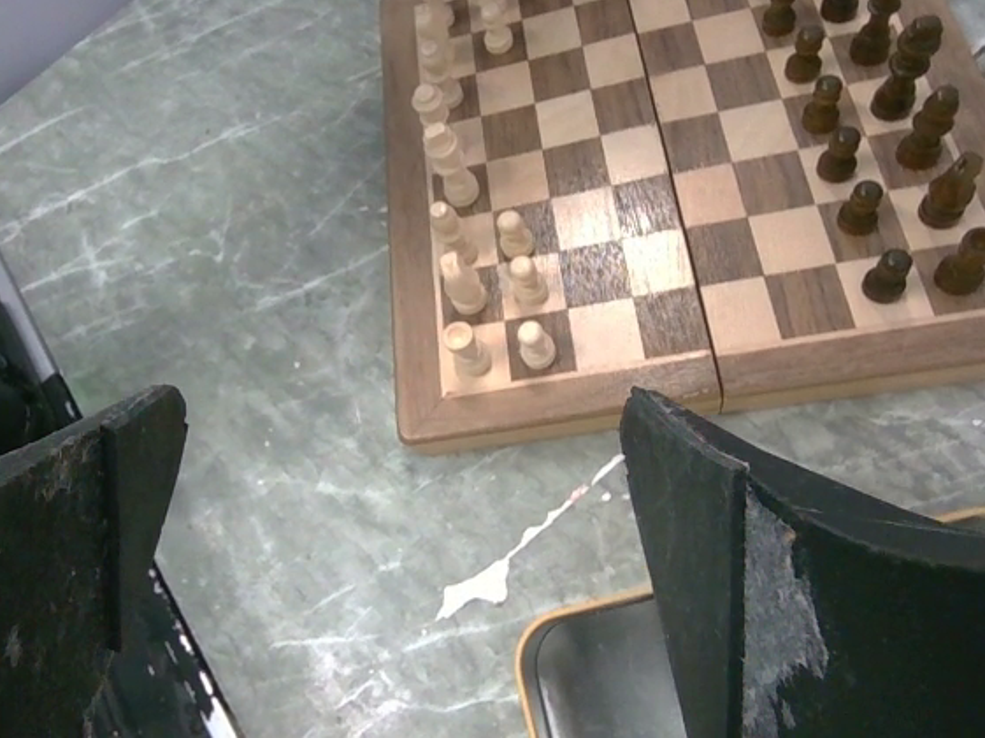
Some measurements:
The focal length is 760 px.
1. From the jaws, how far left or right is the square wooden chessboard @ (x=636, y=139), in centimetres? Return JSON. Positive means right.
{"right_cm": 10.8}
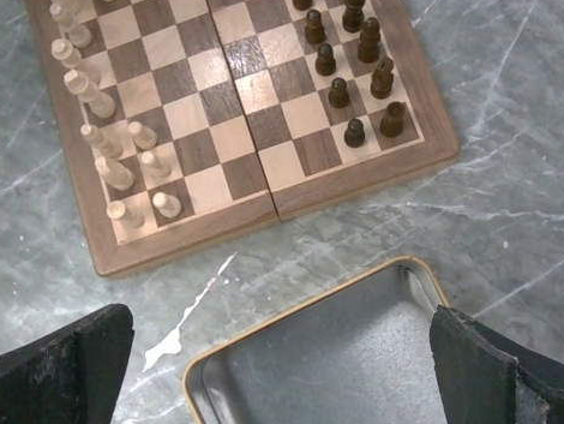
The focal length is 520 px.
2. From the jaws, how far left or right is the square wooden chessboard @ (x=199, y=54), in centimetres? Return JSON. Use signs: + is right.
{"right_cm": -7.4}
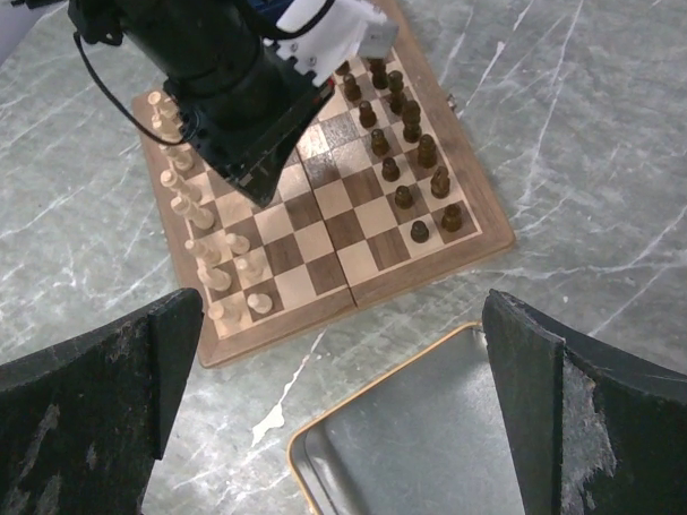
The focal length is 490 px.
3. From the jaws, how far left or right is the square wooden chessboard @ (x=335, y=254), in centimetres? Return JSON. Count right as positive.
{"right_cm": -1.6}
